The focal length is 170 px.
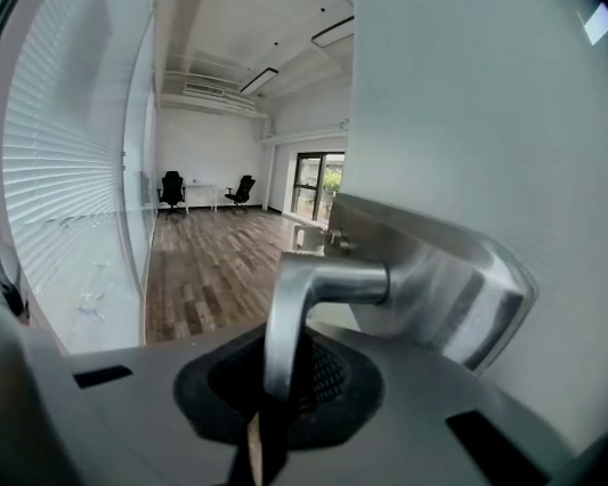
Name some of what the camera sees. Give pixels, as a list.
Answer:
- handle (288,323)

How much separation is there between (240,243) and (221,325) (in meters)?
1.666

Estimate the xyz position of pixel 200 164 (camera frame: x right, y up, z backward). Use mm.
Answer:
(-2770, 2120, -3867)

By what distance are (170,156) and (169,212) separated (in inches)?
57.64

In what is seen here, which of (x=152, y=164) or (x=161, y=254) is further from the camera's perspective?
(x=152, y=164)

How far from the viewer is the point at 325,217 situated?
4278mm

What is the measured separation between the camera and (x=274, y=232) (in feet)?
11.269

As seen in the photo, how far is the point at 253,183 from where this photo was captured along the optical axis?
15.850ft

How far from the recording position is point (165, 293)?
1271mm

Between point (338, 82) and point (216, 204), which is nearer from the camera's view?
point (338, 82)

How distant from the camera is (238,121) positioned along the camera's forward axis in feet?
13.480

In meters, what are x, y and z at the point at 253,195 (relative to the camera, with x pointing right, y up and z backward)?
(-1.611, 1.540, -5.281)

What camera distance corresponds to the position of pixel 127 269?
0.840 metres

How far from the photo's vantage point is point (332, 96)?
2897 millimetres

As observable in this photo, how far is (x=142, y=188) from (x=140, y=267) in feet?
3.554

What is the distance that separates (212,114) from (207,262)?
429.2cm

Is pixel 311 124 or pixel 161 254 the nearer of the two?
pixel 161 254

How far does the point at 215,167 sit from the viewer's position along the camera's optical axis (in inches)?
164.00
